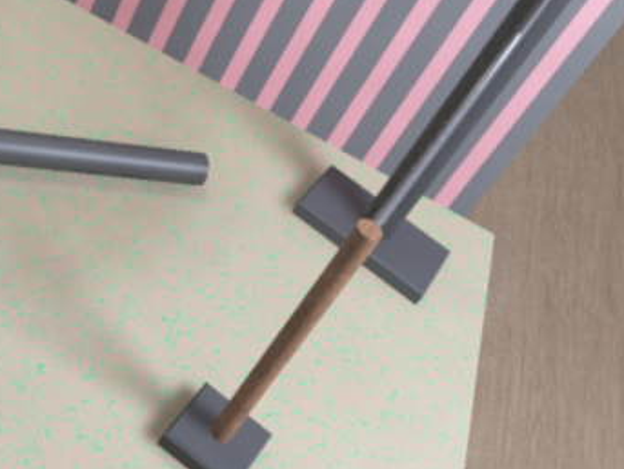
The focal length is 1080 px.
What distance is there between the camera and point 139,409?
2.130ft

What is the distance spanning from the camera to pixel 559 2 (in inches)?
27.27

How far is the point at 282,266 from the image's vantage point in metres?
0.791

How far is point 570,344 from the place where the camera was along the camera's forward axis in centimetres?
227.1

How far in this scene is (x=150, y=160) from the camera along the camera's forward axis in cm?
76.5

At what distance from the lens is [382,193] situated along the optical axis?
0.821 m

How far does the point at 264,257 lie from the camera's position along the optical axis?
0.789 meters

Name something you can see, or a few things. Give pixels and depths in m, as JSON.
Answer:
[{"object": "hammer", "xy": [2, 146], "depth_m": 0.708}]
